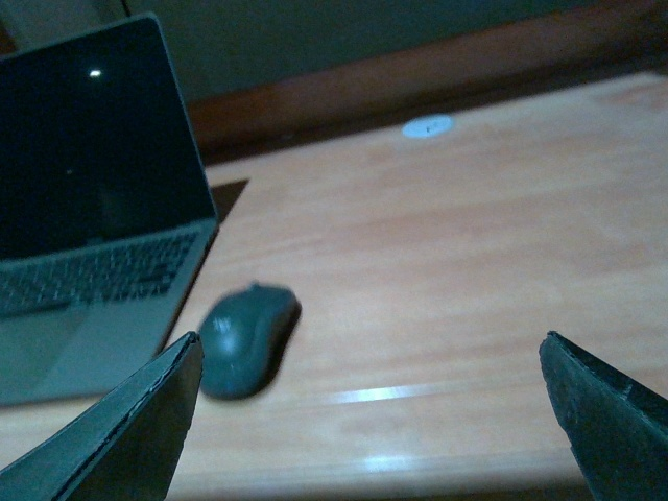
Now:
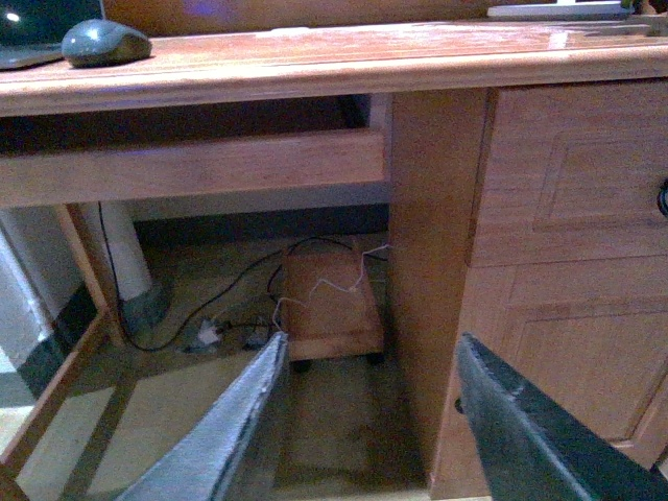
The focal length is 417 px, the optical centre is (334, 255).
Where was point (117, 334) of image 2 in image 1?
hidden
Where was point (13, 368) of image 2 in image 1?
hidden
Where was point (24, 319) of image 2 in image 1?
hidden
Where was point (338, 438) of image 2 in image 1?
out of view
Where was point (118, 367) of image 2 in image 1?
hidden
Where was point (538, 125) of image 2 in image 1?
out of view
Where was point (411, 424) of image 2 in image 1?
out of view
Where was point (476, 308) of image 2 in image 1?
out of view
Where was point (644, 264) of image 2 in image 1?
out of view
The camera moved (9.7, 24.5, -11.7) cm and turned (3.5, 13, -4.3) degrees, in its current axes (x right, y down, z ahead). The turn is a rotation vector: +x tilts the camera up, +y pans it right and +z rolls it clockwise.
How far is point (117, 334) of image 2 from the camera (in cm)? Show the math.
Same point in image 1: hidden, so can't triangulate
Estimated depth ≈ 112.8 cm
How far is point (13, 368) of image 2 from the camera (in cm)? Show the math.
Same point in image 1: hidden, so can't triangulate
Estimated depth ≈ 89.9 cm
